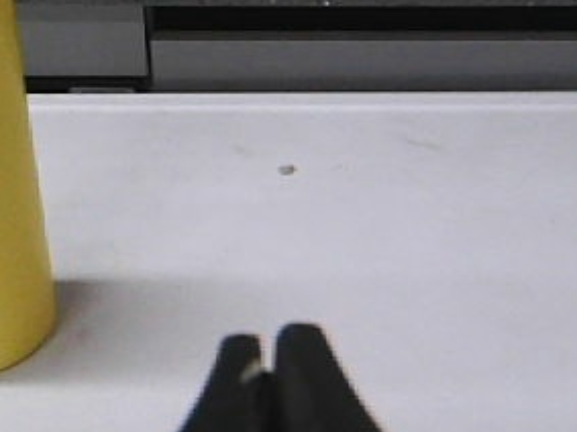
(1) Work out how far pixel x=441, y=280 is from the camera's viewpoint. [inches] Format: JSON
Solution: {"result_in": 17.0}
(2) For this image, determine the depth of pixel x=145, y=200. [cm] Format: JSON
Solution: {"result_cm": 48.8}
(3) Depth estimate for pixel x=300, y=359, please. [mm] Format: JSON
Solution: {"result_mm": 104}
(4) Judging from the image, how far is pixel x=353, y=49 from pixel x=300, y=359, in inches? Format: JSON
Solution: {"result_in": 19.5}
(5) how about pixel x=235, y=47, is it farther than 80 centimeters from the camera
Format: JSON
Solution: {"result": false}
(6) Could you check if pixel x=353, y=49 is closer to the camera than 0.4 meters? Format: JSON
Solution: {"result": false}
